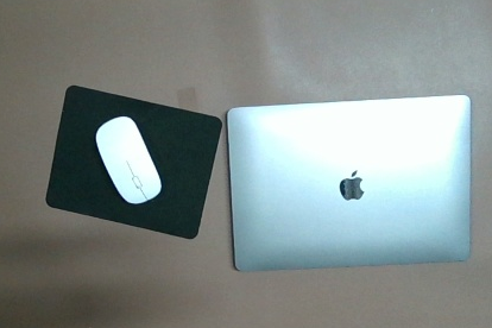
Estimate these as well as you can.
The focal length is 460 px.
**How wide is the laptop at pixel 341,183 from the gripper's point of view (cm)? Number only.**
20.9

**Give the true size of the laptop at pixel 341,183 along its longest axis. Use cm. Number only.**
30.3

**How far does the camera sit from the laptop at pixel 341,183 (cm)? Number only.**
58.5

